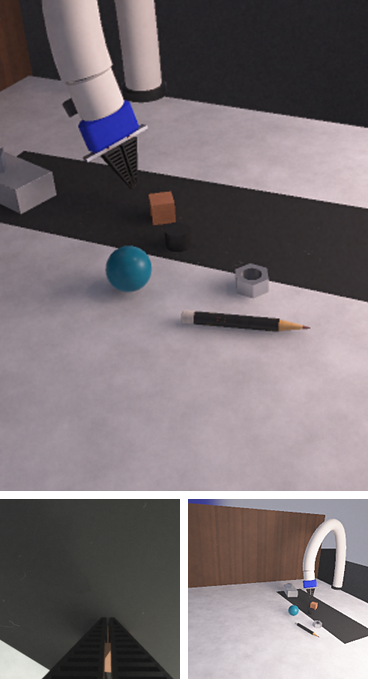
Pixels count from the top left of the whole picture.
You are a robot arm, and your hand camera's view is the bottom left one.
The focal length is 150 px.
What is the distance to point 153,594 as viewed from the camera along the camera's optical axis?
15.5 cm

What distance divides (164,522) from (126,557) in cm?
4.1

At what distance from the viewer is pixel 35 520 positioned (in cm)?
11.3

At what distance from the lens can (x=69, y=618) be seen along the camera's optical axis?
162 millimetres

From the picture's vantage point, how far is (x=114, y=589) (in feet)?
0.48

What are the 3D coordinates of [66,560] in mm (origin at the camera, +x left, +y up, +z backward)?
(19, 23, -130)

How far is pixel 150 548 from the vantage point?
0.13m

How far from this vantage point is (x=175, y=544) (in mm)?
129

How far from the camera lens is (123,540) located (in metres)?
0.12

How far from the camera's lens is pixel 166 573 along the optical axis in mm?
143

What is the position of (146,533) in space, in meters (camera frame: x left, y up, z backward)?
(-0.047, 0.046, -0.122)

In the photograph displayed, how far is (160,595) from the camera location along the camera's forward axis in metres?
0.16

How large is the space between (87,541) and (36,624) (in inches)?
3.84

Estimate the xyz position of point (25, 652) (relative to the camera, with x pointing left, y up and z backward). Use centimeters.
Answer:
(7.0, -7.0, -18.0)
